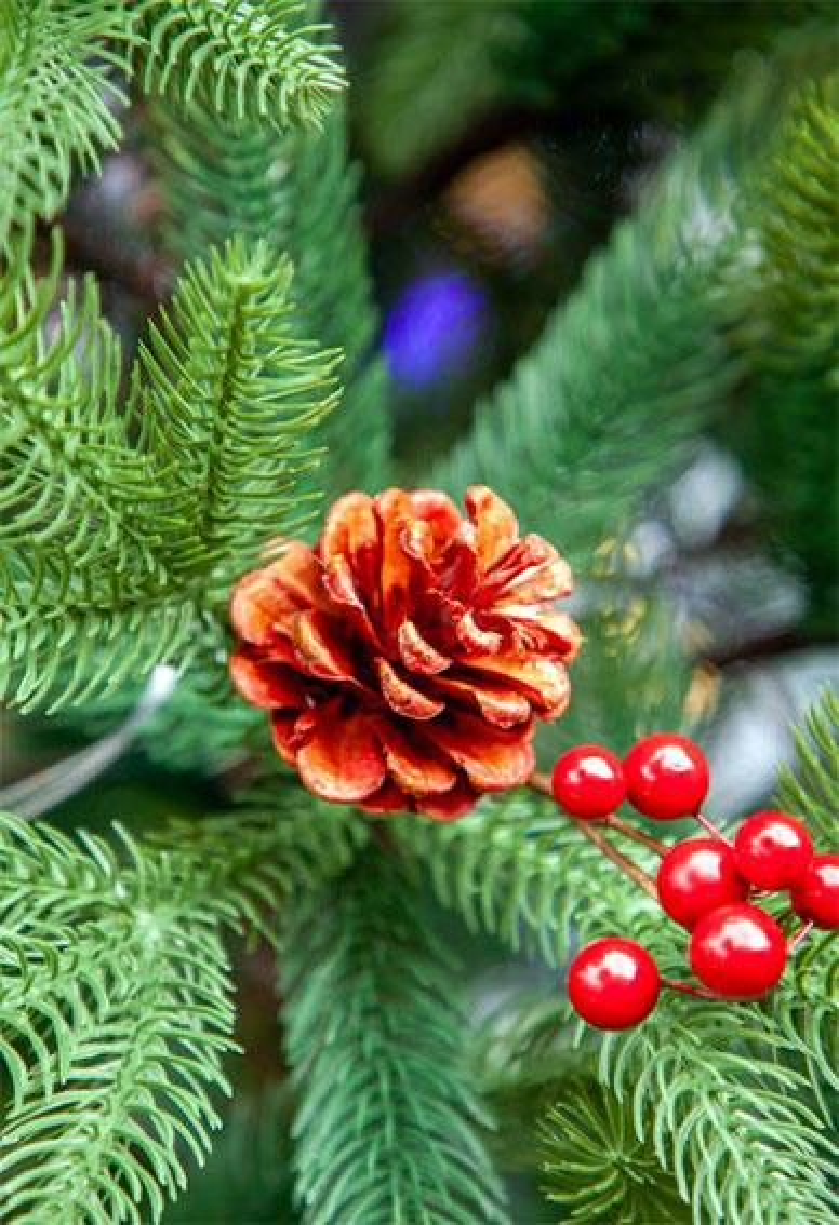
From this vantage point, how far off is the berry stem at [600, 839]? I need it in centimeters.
Approx. 27.4cm.
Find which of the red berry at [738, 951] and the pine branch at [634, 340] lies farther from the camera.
The pine branch.
